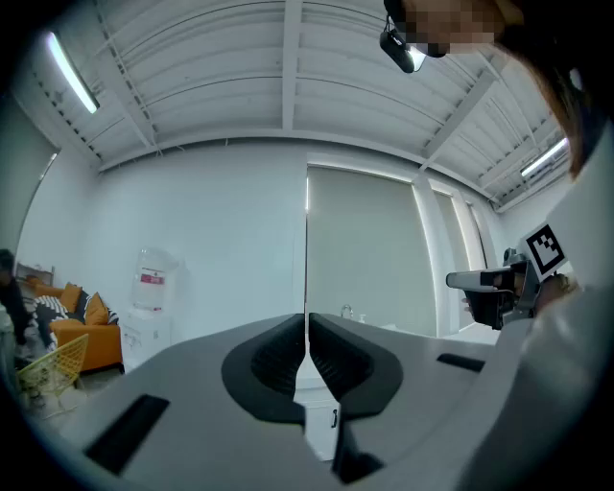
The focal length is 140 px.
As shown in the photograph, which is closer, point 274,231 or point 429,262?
point 274,231

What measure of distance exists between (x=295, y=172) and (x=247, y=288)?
1.285 meters

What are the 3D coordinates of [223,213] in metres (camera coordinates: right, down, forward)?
(-0.824, -0.304, 1.283)

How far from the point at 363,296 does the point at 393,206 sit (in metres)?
1.224

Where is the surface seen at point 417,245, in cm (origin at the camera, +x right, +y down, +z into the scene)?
(136.3, 2.0, 154.1)

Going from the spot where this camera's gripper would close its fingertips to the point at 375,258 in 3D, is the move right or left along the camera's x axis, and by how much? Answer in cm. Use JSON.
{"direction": "right", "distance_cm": 70.0}

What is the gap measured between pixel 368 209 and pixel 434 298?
1353 mm

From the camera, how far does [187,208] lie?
4.160ft

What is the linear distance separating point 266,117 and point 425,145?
229.6cm

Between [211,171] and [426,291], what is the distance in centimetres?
290.7

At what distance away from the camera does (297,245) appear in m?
1.249

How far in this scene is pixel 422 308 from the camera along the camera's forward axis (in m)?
1.300

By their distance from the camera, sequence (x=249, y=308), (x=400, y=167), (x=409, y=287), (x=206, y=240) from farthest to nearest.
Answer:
(x=400, y=167)
(x=409, y=287)
(x=206, y=240)
(x=249, y=308)

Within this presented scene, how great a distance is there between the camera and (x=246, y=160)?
152.2 centimetres

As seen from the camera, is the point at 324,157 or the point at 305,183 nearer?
the point at 305,183

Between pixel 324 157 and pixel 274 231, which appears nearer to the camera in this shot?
pixel 274 231

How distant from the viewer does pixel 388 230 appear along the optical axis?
5.104ft

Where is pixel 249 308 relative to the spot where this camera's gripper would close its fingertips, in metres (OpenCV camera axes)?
(-0.464, 0.454, 0.939)

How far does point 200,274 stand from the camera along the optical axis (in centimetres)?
108.6

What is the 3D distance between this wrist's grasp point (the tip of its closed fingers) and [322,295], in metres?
1.217

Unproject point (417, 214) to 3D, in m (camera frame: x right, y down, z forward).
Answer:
(1.533, -0.419, 1.712)

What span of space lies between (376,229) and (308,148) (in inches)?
52.28

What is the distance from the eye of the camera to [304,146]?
1673 millimetres

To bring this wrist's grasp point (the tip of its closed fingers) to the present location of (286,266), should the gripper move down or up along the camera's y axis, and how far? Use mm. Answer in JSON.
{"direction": "down", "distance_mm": 128}

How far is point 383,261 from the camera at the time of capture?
4.670 feet

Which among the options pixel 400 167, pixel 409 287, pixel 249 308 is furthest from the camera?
pixel 400 167

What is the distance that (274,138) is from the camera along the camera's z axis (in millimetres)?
1689
